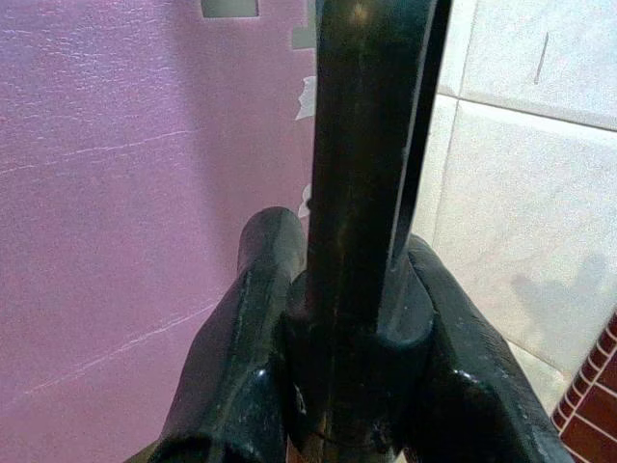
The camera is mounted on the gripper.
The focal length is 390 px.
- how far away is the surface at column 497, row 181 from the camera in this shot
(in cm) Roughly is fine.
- The depth of the surface at column 497, row 181 is 37 cm.
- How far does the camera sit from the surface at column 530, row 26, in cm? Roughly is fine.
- The surface at column 530, row 26 appears at a camera distance of 29 cm.
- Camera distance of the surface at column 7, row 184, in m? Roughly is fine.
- The surface at column 7, row 184 lies at roughly 0.25 m from the camera.
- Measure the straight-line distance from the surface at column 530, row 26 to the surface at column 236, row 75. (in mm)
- Straight-line distance, the surface at column 530, row 26 to the surface at column 236, row 75: 232 mm.
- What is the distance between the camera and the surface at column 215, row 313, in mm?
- Measured from the camera, the surface at column 215, row 313 is 67 mm away.
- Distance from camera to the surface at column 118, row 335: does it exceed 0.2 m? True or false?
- true
